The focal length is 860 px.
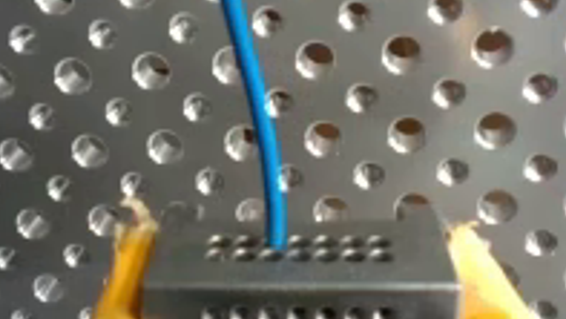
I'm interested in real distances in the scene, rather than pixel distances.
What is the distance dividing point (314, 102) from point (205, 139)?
0.095ft

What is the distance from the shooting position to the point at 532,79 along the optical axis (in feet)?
0.647

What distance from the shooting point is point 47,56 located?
8.21 inches

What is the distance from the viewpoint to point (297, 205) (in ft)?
0.710

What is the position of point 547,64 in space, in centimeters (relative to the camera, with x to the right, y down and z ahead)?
(5.9, -2.1, 19.2)

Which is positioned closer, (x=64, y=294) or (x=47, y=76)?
(x=47, y=76)

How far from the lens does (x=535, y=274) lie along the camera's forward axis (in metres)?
0.215

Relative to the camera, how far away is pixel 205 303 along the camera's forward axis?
0.362 ft

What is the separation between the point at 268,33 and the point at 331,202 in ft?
0.153

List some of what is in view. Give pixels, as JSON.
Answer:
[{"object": "connector", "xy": [300, 280]}]

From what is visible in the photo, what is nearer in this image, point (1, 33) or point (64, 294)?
point (1, 33)

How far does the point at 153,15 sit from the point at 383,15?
53 millimetres

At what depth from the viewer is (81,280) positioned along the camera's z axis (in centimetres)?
23.5

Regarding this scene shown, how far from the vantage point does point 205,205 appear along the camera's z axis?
0.722 ft

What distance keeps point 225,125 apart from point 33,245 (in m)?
0.065

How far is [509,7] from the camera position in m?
0.189

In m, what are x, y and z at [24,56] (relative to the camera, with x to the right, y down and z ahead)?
(-0.063, -0.025, 0.209)
